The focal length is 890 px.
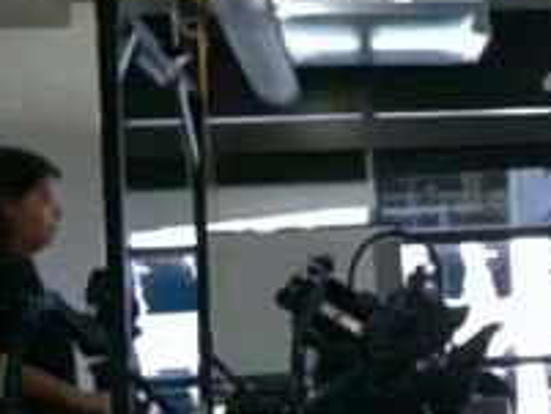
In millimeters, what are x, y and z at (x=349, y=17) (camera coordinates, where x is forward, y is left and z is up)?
(4356, -364, 888)

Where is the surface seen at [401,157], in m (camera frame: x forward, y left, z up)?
(4.518, -0.635, 0.250)

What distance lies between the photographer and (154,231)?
3.721 metres

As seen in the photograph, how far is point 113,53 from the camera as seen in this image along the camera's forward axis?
7.050ft

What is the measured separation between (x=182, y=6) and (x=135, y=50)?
1.928 metres

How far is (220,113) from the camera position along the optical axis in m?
4.695

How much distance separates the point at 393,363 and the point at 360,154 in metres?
3.969

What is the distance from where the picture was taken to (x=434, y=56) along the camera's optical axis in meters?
4.449

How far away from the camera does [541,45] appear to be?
4529 mm

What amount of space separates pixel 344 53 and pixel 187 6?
764 mm

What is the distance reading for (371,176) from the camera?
452.3cm

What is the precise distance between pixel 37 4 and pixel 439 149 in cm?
187.9

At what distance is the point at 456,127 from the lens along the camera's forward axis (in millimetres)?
4509

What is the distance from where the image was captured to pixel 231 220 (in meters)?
4.595

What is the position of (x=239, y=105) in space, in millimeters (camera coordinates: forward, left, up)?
(4686, 149, 496)

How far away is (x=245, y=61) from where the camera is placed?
4.099m

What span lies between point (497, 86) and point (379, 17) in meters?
0.709
